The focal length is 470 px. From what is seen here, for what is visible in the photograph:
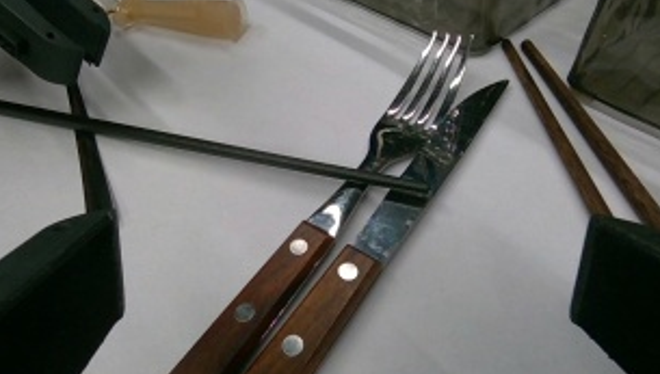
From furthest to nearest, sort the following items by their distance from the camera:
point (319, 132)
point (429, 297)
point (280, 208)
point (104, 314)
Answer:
point (319, 132), point (280, 208), point (429, 297), point (104, 314)

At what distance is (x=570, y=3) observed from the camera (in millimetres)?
242

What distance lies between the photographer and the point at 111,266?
0.261ft

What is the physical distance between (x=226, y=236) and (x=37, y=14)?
0.113 meters

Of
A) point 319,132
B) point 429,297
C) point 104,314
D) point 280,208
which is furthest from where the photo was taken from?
point 319,132

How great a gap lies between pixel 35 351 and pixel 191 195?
0.387ft

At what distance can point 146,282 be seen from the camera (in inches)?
6.02

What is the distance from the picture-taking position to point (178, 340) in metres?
0.139

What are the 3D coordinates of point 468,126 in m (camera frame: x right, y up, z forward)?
(0.053, 0.023, 0.185)

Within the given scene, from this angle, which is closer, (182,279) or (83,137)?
(182,279)

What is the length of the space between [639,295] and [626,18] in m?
0.129

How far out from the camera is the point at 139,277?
0.505 ft

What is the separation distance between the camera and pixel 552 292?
0.466ft

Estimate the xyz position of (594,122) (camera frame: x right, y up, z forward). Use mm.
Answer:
(98, 24, 183)

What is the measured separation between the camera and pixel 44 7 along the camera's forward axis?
0.187 m

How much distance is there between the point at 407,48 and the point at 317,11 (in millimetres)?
61

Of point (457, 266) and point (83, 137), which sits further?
point (83, 137)

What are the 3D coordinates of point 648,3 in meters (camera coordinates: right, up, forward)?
(0.102, 0.059, 0.159)

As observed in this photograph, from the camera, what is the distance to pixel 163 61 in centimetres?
23.9

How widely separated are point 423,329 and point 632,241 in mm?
74

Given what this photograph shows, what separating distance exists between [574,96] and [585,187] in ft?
0.156

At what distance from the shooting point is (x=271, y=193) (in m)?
0.175

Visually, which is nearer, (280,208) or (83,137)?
(280,208)
